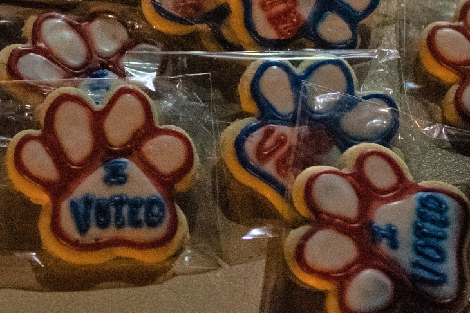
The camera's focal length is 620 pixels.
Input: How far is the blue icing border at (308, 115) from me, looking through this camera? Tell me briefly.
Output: The blue icing border at (308, 115) appears at a camera distance of 29.4 centimeters.
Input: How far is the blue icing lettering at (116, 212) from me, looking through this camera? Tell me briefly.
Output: The blue icing lettering at (116, 212) appears at a camera distance of 26.8 centimeters.
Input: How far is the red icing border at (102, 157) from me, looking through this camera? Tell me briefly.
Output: The red icing border at (102, 157) appears at a camera distance of 27.5 centimeters.
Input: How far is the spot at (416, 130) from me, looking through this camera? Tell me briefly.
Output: The spot at (416, 130) appears at a camera distance of 30.5 centimeters.
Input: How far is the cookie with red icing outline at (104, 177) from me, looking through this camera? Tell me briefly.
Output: The cookie with red icing outline at (104, 177) appears at a camera distance of 27.1 centimeters.
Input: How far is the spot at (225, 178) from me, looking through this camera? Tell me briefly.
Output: The spot at (225, 178) appears at a camera distance of 30.3 centimeters.
